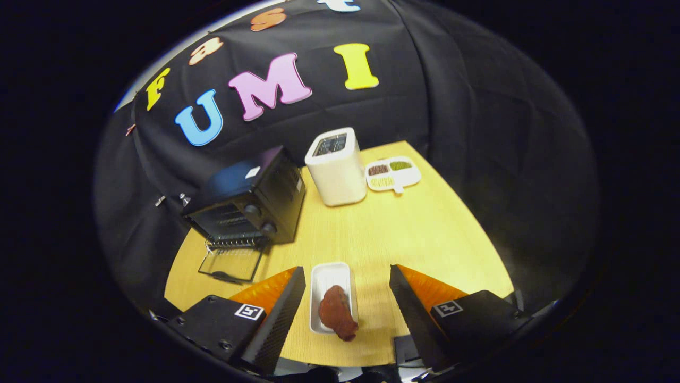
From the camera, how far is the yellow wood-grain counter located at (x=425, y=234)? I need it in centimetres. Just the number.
32.0
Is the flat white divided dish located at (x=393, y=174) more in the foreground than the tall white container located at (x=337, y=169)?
no
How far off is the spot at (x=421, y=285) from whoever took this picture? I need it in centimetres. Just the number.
9.7
